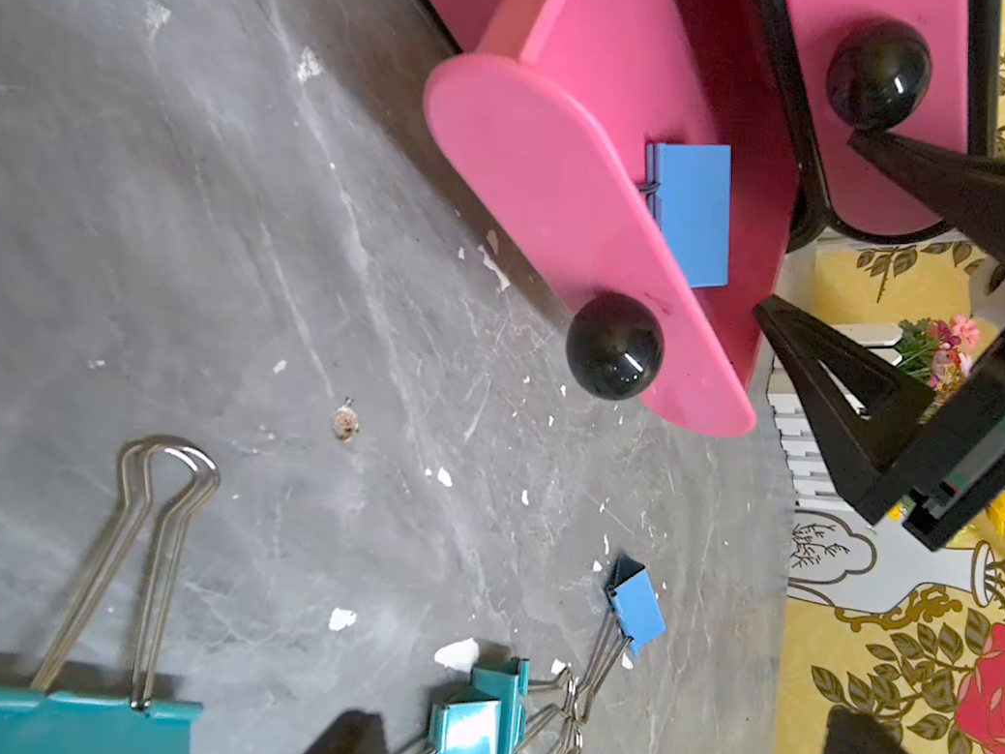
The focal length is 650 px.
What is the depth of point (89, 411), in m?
0.149
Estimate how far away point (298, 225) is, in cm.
19.7
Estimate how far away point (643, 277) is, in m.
0.186
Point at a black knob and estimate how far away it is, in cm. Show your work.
Pixel: (883, 57)
Edges: (838, 48), (919, 102)
Apparent size = √((919 - 838)² + (102 - 48)²) = 97 px
Real size ≈ 2.9 cm
Depth = focal length · real size / apparent size = 650 · 2.9 / 97 = 19.4 cm
